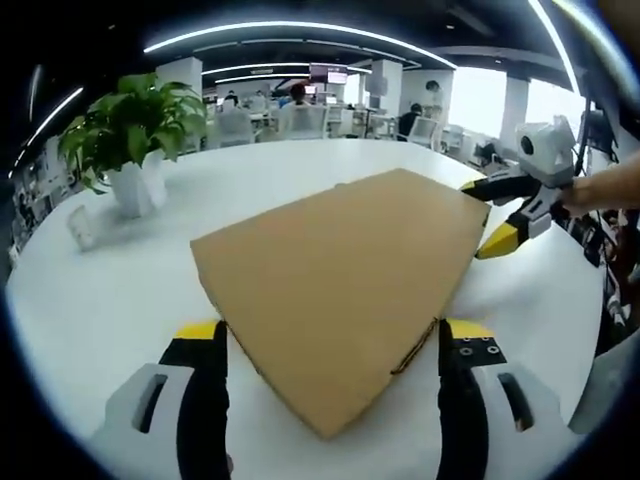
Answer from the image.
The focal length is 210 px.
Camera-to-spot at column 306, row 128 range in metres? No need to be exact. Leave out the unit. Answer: 2.1
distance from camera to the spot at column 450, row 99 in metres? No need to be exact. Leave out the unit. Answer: 4.1
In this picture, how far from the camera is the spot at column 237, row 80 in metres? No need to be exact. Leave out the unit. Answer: 4.8
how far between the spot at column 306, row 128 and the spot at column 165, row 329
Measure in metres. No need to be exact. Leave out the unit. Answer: 2.2
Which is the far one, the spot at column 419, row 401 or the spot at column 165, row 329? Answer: spot at column 165, row 329
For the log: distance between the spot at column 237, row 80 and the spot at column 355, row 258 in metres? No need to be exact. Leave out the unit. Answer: 7.1
